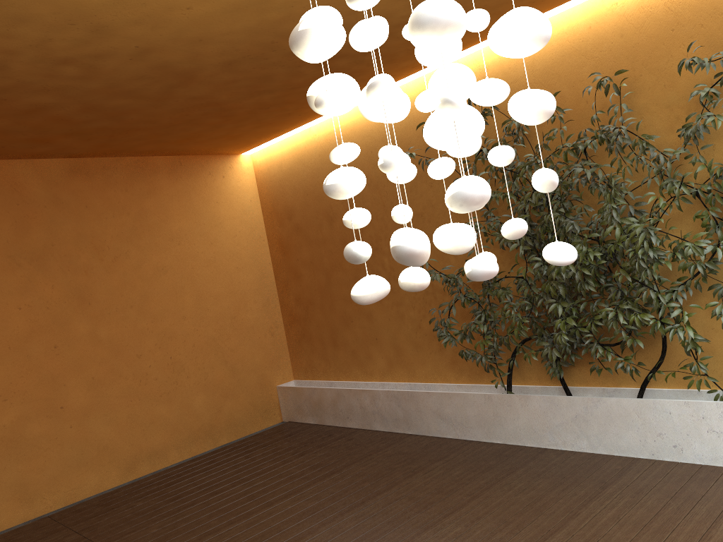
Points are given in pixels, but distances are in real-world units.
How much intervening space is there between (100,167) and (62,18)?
10.1 ft

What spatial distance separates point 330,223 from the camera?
6255mm

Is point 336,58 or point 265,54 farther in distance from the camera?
point 336,58

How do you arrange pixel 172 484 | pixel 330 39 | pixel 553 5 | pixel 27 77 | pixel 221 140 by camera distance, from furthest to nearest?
pixel 221 140, pixel 172 484, pixel 553 5, pixel 27 77, pixel 330 39

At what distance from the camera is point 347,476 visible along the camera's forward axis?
474cm

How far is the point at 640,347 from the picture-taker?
13.8ft

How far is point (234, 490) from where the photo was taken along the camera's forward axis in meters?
4.90

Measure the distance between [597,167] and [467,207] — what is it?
2.85 meters

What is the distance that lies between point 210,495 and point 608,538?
302 centimetres

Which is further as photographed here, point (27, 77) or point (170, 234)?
point (170, 234)

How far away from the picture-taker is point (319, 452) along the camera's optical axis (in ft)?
18.0

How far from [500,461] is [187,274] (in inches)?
142

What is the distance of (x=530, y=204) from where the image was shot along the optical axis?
168 inches

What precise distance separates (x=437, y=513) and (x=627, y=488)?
1.11 meters

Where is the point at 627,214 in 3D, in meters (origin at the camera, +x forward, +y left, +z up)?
(4.12, -1.75, 0.37)

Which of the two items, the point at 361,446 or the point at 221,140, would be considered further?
the point at 221,140

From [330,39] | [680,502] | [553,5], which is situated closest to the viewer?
[330,39]

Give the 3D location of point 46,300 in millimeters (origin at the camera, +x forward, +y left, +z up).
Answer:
(5424, 2731, -260)

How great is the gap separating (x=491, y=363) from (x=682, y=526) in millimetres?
2118

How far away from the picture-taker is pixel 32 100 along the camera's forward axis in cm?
403

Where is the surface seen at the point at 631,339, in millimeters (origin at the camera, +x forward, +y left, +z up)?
(3875, -1672, -426)

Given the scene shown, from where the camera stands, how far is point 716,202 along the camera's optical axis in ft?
12.2

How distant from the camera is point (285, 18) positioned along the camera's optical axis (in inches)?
137
